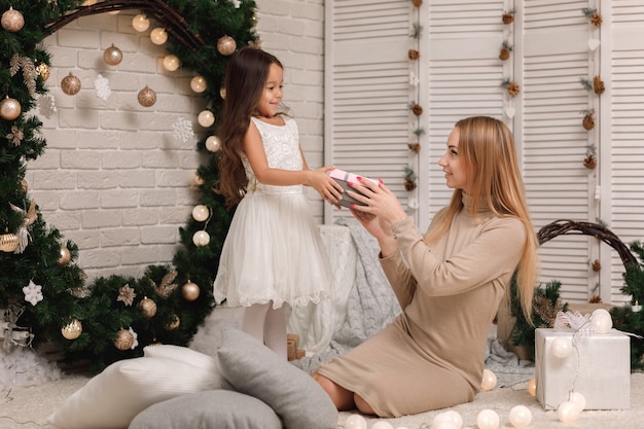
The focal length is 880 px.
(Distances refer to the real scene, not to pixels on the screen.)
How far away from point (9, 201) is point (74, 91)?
578mm

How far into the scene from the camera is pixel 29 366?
347 cm

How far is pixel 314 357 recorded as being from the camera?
12.0 feet

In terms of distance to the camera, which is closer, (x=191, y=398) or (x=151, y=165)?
(x=191, y=398)

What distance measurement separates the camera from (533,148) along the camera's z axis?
458 centimetres

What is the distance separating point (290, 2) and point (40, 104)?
171 cm

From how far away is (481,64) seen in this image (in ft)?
15.3

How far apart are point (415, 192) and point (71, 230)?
1.88 meters

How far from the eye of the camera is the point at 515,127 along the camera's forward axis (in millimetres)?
4602

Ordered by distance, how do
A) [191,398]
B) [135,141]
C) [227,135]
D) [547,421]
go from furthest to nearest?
1. [135,141]
2. [227,135]
3. [547,421]
4. [191,398]

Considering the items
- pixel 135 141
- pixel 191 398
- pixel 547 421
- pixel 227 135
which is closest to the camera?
pixel 191 398

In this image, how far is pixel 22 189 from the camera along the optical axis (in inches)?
128

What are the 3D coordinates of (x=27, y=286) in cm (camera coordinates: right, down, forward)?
(-111, 27, 332)

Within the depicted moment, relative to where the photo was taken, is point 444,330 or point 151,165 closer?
point 444,330

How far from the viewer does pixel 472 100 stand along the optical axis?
15.4 ft

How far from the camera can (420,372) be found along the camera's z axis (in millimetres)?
2828

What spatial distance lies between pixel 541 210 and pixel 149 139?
203 centimetres

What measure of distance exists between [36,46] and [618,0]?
2.78m

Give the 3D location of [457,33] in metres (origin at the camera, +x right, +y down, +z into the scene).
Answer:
(0.72, -0.96, 4.69)

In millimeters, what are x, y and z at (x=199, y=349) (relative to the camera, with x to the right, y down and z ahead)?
(-551, 604, 3953)

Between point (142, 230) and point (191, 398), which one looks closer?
point (191, 398)

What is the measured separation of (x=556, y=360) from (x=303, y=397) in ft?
3.31

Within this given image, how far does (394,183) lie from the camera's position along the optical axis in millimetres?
4832
